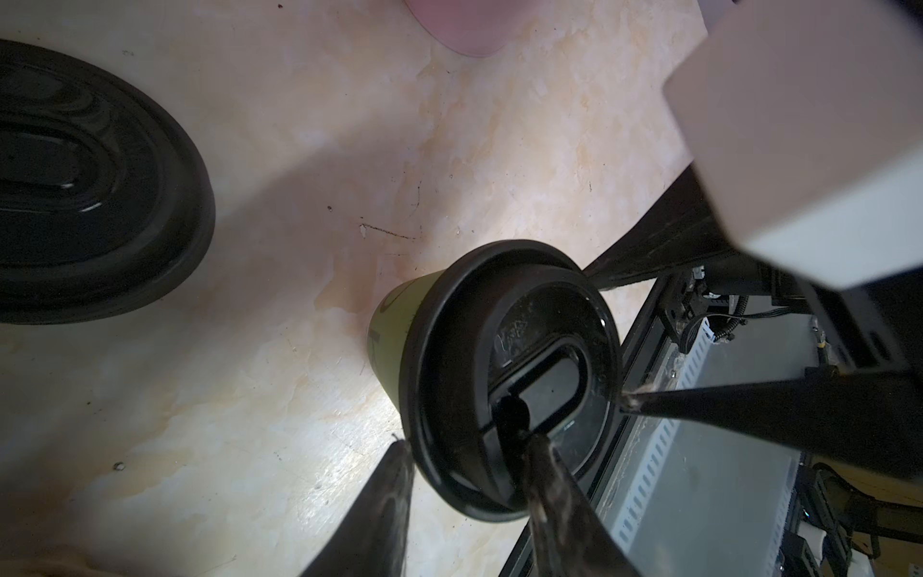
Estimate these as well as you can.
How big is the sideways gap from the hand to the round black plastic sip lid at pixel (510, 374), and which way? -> right by 13 mm
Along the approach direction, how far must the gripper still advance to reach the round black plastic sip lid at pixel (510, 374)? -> about 9 mm
